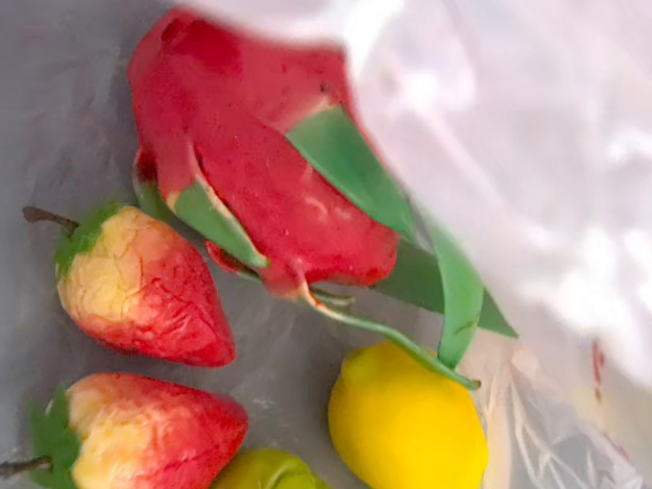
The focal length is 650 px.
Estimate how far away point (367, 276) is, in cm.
24.8
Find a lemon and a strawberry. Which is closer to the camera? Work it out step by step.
Lemon: pixel (407, 435), depth ≈ 26.3 cm
Strawberry: pixel (138, 440), depth ≈ 20.4 cm
Comparison: 20.4 < 26.3
Answer: strawberry
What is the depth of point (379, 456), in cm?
26.5
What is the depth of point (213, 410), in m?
0.23
